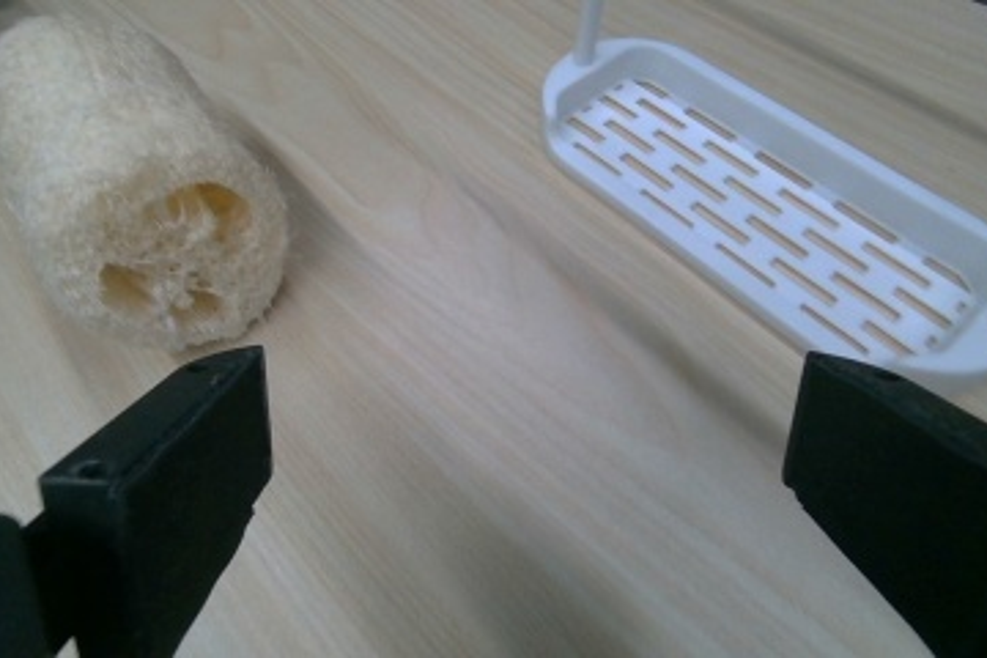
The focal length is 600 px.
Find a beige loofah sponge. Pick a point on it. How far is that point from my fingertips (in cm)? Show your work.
Where the fingertips would meet: at (515, 363), depth ≈ 11.2 cm
Beige loofah sponge: at (143, 198), depth ≈ 14.3 cm
Ahead = object depth − fingertip depth = 14.3 − 11.2 = 3.1 cm
Right of the fingertips ≈ -8.7 cm
Down from the fingertips ≈ -3.8 cm
Total distance = √(ahead² + right² + down²) = √(3.1² + (-8.7)² + (-3.8)²) = 10.0 cm
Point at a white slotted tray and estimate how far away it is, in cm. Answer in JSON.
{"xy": [873, 272], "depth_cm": 18.5}
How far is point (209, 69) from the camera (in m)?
0.25
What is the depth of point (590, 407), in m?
0.17
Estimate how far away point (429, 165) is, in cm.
21.7
